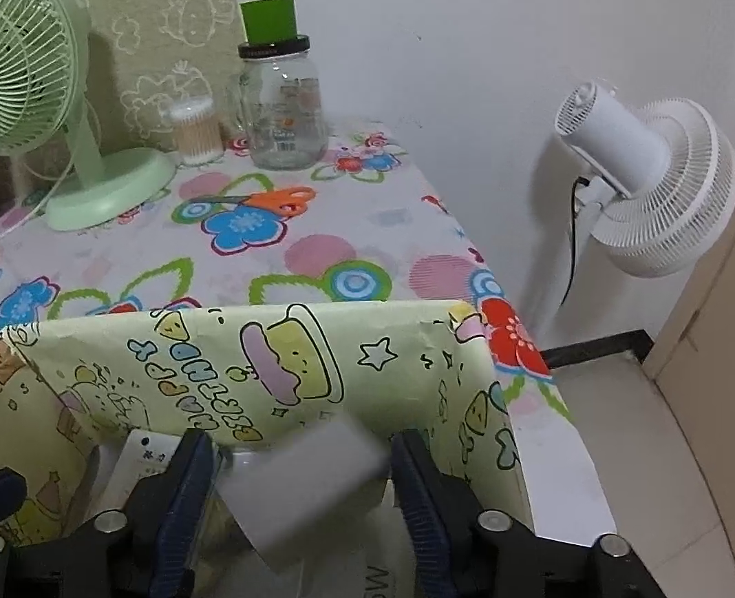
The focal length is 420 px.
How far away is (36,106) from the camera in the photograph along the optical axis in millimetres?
260

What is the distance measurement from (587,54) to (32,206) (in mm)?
853

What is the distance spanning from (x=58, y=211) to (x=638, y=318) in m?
1.35

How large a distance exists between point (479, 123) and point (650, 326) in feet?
3.08

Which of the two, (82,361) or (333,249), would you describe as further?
(333,249)

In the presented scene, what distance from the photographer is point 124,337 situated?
0.443 ft

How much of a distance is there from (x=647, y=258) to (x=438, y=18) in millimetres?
414

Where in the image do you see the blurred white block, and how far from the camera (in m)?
(304, 494), 0.111 m

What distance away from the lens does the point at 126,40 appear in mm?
400

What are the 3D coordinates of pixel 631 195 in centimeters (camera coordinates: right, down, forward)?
(37.7, -15.0, 50.3)

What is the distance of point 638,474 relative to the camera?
89.1cm

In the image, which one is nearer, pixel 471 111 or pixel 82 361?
pixel 82 361

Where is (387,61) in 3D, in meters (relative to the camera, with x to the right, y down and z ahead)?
(0.038, -0.318, 0.507)

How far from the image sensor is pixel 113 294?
29.3 centimetres

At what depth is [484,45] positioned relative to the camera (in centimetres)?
51.1

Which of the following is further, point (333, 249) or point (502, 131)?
point (502, 131)

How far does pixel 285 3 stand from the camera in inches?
12.89

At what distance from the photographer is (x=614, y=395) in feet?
3.54
